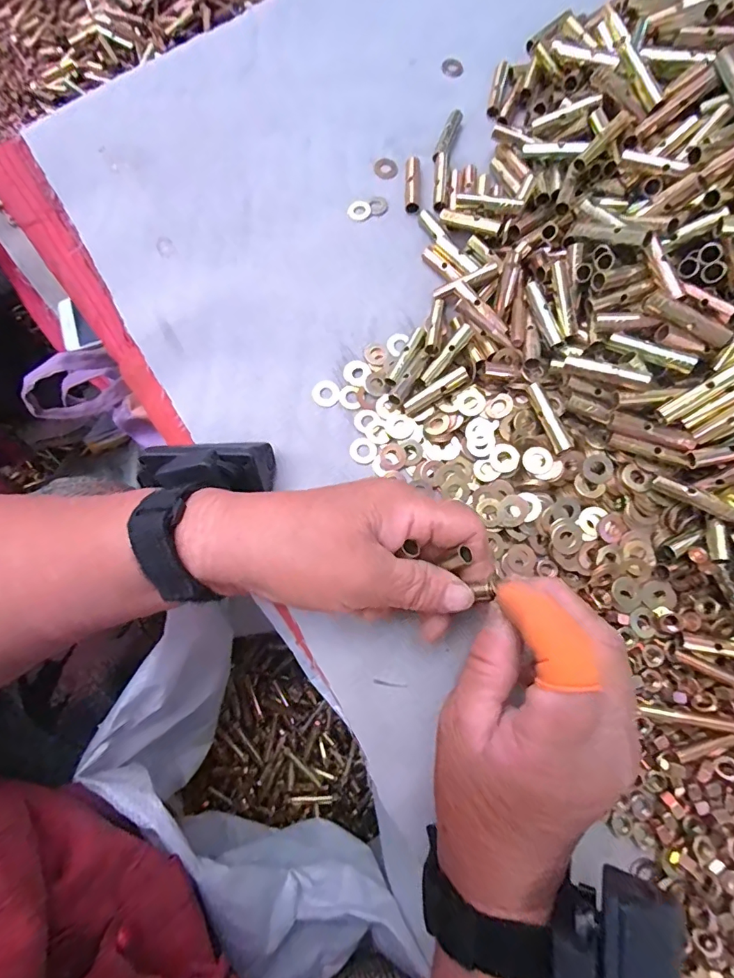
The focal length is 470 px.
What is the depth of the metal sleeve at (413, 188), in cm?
33.1
